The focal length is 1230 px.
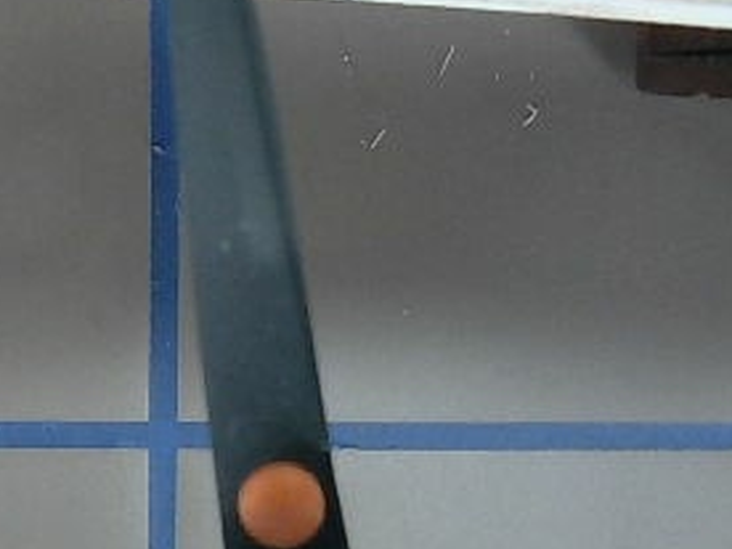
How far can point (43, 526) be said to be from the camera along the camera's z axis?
417 mm

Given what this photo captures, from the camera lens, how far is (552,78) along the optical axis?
1.416 feet

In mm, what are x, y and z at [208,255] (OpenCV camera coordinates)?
(-19, -2, 149)

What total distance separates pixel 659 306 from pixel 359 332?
107 millimetres

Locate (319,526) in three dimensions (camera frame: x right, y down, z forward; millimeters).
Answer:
(-5, 30, 144)

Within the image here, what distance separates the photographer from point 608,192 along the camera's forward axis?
17.37 inches

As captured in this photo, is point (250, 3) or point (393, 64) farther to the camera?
point (393, 64)

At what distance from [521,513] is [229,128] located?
1.071 ft

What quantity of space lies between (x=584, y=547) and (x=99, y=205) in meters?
0.214

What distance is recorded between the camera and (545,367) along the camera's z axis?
44.5 cm

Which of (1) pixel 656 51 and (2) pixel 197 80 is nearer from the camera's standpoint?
(2) pixel 197 80

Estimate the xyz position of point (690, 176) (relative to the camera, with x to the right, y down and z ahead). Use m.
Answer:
(0.112, -0.034, 0.446)

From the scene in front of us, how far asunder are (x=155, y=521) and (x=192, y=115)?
298 millimetres

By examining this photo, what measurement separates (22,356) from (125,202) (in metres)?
0.064

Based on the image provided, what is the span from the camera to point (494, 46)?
0.426 metres

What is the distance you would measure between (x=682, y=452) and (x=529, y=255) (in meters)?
0.093

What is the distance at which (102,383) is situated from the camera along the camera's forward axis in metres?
0.415

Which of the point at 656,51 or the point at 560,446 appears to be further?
the point at 560,446

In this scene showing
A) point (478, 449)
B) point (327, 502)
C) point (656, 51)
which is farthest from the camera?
point (478, 449)

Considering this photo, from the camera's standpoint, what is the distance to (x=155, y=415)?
42.0 centimetres

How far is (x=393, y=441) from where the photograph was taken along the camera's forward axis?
0.438 m

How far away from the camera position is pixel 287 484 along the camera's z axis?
0.473 ft

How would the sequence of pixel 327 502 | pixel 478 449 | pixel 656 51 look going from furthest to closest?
pixel 478 449
pixel 656 51
pixel 327 502
